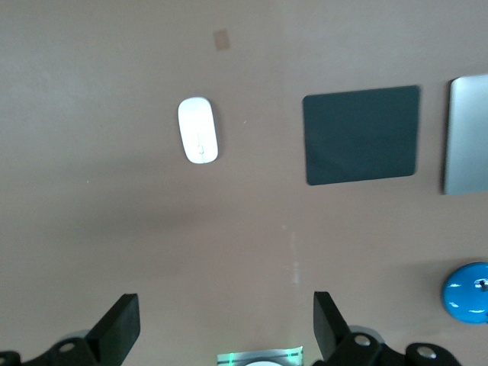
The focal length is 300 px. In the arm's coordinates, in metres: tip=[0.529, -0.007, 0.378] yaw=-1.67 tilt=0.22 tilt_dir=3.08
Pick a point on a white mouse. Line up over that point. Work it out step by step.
White mouse: pixel (195, 116)
Where the gripper would land: (238, 156)
Offset right in the image ≈ -0.072 m
Offset up in the image ≈ 0.072 m
Image right, in the arm's axes = (cos(yaw), sin(yaw)) = (cos(-1.67), sin(-1.67)) = (-0.099, -0.995)
Image up, in the arm's axes = (-sin(yaw), cos(yaw)) = (0.995, -0.099)
Move = offset right × image right + offset up × image up = -0.072 × (-0.099, -0.995) + 0.072 × (0.995, -0.099) = (0.079, 0.065) m
New position = tip + move = (0.529, -0.007) + (0.079, 0.065) = (0.608, 0.058) m
Length of the move = √(0.079² + 0.065²) = 0.102 m
Lined up before moving (within 0.02 m)? 0.102 ≥ 0.02, so no
